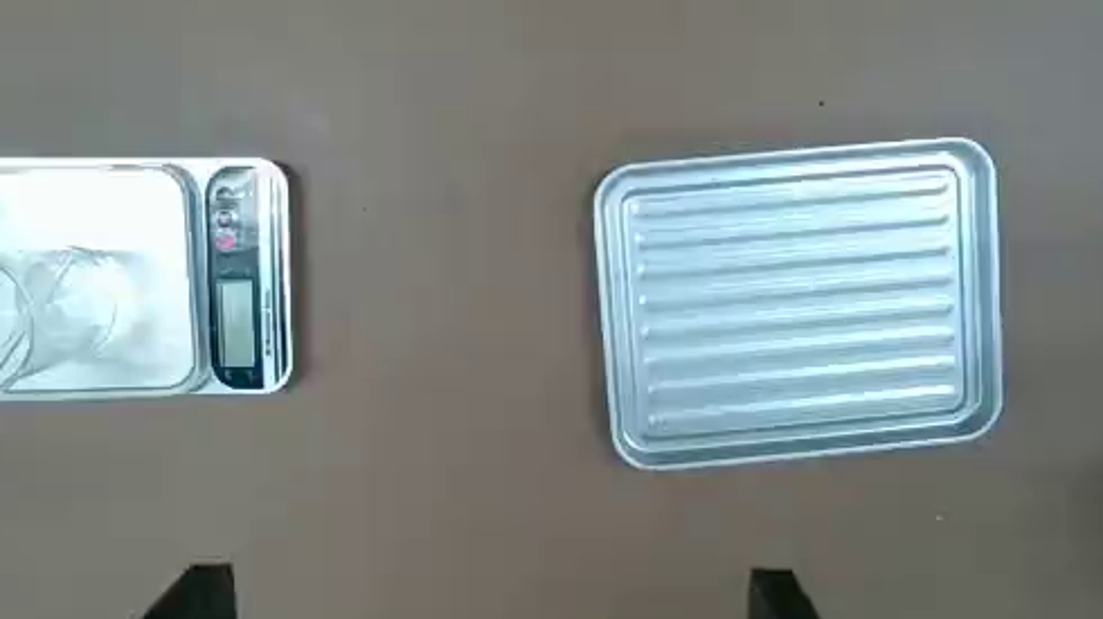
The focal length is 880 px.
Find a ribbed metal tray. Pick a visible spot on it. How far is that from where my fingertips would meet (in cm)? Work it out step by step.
Where the fingertips would meet: pixel (497, 581), depth ≈ 15.6 cm
Ribbed metal tray: pixel (802, 298), depth ≈ 56.8 cm
Forward = object depth − fingertip depth = 56.8 − 15.6 = 41.2 cm
Right of the fingertips ≈ 17.6 cm
Down from the fingertips ≈ -5.1 cm
Straight-line distance = √(forward² + right² + down²) = √(41.2² + 17.6² + (-5.1)²) = 45.1 cm
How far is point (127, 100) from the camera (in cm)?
54.8
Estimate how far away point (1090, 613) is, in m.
0.60
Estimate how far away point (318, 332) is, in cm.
56.5
